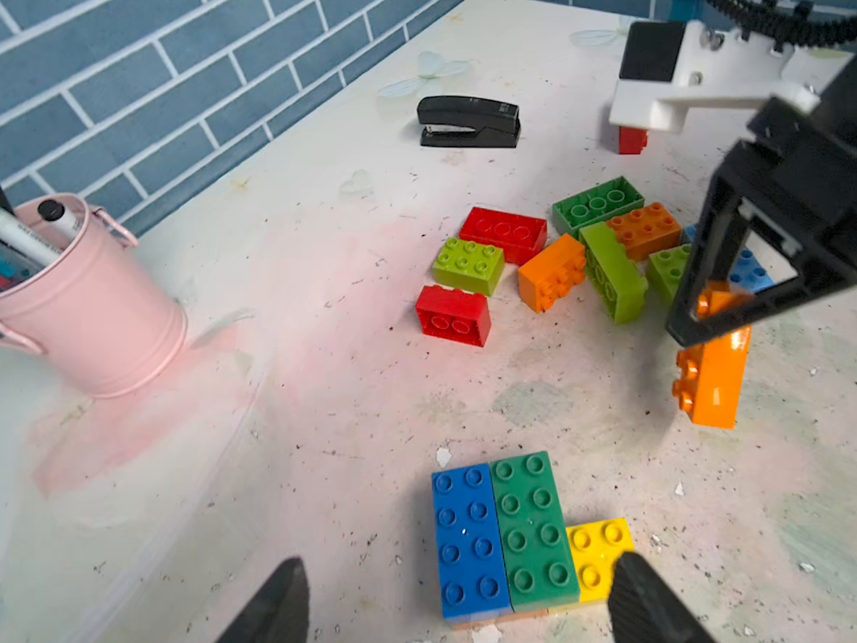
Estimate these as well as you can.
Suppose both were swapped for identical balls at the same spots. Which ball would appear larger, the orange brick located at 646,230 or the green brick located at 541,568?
The green brick.
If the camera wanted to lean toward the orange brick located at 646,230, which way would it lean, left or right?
Right.
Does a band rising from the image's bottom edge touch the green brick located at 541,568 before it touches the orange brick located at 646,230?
Yes.
